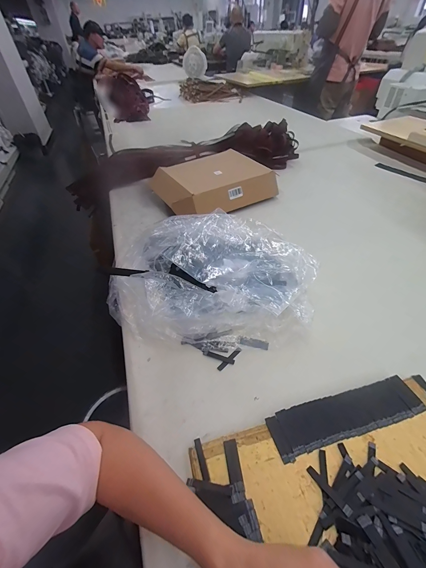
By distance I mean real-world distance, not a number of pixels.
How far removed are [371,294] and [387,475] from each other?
401 millimetres

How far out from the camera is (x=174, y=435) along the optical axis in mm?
391

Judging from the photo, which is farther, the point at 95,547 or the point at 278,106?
the point at 278,106

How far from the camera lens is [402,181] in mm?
1001

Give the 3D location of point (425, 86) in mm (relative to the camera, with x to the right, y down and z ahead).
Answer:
(1144, -1063, 1382)

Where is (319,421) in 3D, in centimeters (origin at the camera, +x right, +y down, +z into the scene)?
(16.0, 20.8, 38.7)

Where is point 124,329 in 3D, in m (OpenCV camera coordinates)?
(-0.183, 0.093, 0.528)

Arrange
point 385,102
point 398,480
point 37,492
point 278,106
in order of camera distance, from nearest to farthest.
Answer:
point 37,492 → point 398,480 → point 385,102 → point 278,106

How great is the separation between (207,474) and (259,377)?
17.1 centimetres

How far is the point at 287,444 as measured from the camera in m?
0.366

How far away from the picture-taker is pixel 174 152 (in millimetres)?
1104

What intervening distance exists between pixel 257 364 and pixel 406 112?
1696 millimetres

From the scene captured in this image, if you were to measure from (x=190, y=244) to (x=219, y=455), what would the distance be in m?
0.411

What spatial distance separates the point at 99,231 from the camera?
131.4 centimetres

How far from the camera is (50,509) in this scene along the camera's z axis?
240 millimetres

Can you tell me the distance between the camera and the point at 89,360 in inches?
64.87

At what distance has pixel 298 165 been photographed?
1.105m

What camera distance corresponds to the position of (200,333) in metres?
0.491

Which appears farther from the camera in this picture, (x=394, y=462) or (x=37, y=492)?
(x=394, y=462)

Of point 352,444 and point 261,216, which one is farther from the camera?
point 261,216

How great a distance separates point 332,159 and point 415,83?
2.738 ft

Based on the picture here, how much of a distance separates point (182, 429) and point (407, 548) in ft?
0.961

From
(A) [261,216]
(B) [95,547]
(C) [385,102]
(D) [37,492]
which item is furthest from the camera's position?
(C) [385,102]
